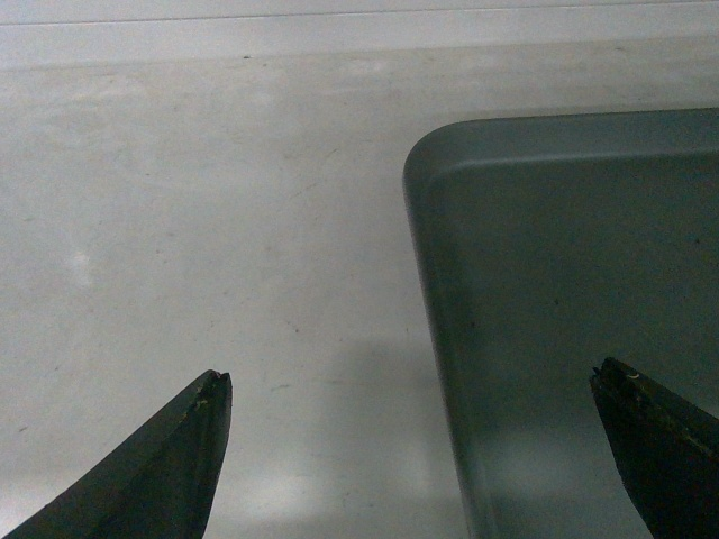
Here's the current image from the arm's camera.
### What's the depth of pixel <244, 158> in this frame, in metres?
about 0.207 metres

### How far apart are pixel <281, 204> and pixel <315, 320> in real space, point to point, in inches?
about 2.3 inches

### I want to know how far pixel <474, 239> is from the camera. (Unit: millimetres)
about 174 millimetres

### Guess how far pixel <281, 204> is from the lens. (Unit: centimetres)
about 19.0 centimetres

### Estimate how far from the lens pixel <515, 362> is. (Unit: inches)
about 5.8 inches

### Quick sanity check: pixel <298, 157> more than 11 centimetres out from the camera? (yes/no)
yes

